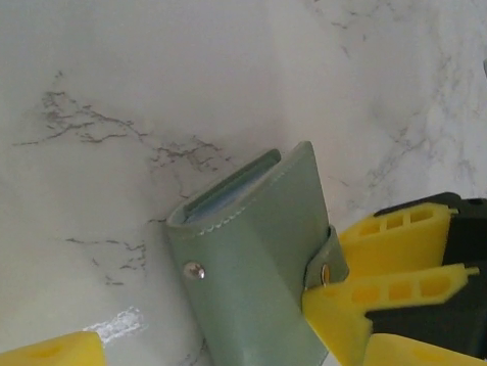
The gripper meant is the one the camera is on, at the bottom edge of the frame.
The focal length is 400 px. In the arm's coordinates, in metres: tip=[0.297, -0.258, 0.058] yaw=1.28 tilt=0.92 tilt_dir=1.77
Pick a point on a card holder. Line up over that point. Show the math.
Card holder: at (253, 240)
Where the gripper would land: (120, 307)
Gap right in the picture ≈ 0.038 m
Gap up in the picture ≈ 0.021 m
Picture right, in the arm's axes = (cos(yaw), sin(yaw)) = (cos(1.28), sin(1.28)) = (0.287, 0.958)
Picture up, in the arm's axes = (-sin(yaw), cos(yaw)) = (-0.958, 0.287)
Move = gap right × picture right + gap up × picture up = 0.038 × (0.287, 0.958) + 0.021 × (-0.958, 0.287) = (-0.009, 0.042) m
Goal = tip + move = (0.297, -0.258) + (-0.009, 0.042) = (0.288, -0.216) m
Distance to move = √((-0.009)² + 0.042²) = 0.043 m
Already lined up (within 0.02 m)? 0.043 ≥ 0.02, so no
